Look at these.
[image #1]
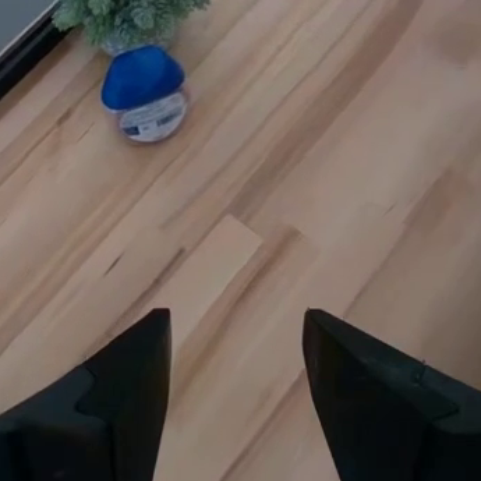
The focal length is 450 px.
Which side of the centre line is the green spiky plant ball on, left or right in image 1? Left.
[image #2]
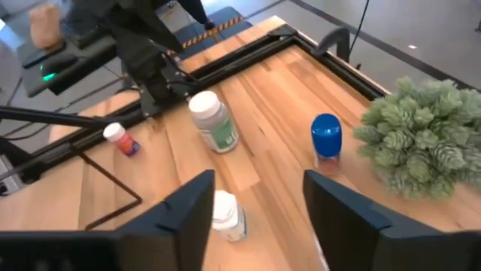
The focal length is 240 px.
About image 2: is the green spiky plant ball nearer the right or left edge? Right.
